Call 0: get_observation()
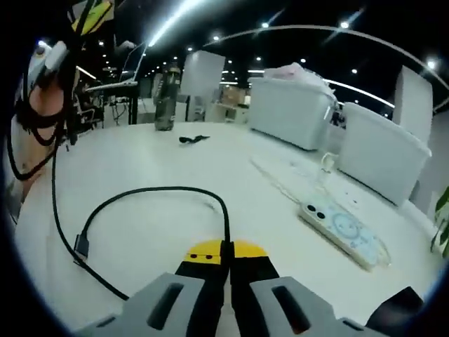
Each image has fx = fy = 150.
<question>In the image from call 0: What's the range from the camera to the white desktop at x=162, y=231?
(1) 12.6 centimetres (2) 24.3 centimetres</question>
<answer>1</answer>
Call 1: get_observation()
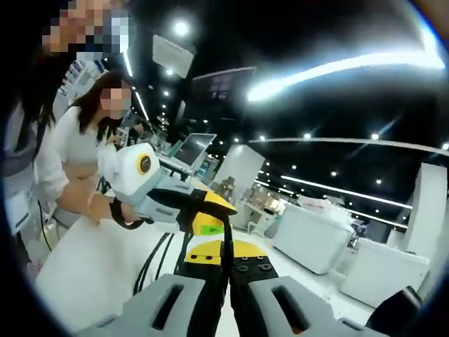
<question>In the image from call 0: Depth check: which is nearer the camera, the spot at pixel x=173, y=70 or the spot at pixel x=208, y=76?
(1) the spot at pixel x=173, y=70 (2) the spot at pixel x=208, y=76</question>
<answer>1</answer>
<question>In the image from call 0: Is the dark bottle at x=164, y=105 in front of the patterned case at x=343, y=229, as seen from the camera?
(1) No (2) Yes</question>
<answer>1</answer>
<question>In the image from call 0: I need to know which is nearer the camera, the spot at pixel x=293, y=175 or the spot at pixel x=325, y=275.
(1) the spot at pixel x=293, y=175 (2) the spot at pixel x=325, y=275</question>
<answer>2</answer>
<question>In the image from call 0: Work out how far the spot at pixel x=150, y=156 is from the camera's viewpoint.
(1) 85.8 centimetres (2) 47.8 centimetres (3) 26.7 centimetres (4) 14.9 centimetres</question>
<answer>3</answer>
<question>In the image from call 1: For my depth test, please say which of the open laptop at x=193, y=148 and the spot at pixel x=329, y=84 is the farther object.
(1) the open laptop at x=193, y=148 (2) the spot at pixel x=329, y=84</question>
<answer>2</answer>
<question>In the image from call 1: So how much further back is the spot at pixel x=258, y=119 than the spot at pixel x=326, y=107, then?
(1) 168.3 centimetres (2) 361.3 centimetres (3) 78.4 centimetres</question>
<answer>1</answer>
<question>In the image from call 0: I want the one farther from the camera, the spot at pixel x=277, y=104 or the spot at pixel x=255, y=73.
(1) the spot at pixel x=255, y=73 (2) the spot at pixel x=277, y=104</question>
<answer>1</answer>
